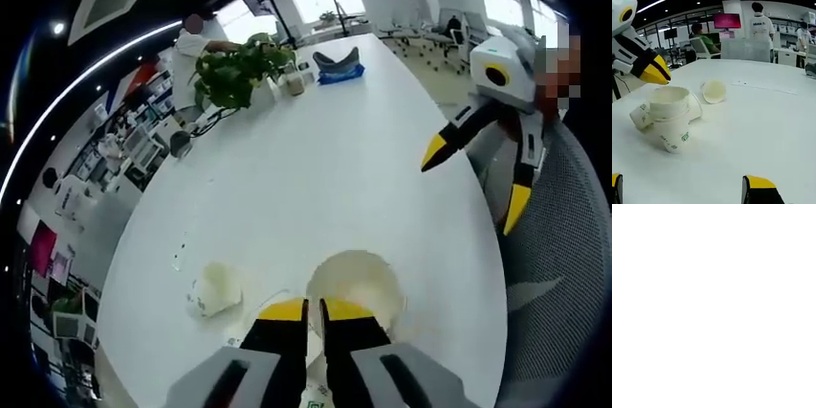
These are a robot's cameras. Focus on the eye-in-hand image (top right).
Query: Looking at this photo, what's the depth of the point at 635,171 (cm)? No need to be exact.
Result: Approximately 20 cm
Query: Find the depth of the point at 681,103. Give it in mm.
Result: Approximately 206 mm
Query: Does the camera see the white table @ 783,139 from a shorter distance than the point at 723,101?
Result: Yes
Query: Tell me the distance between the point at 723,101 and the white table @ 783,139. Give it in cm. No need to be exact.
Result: Approximately 23 cm
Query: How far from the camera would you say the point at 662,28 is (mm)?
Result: Approximately 4720 mm
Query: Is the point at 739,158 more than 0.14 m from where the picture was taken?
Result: Yes
